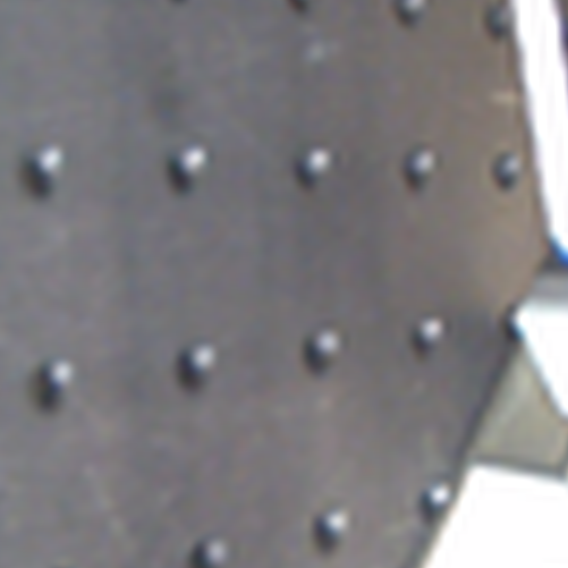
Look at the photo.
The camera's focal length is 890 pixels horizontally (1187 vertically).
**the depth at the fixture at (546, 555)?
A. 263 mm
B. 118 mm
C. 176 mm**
C

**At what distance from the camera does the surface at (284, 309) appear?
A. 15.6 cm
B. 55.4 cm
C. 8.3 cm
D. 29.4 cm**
A

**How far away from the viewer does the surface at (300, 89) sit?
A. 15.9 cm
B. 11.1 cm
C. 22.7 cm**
A

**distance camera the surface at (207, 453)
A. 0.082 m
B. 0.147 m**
B

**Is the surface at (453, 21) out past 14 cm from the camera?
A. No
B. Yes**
B

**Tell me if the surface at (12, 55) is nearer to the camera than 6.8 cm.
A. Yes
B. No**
B

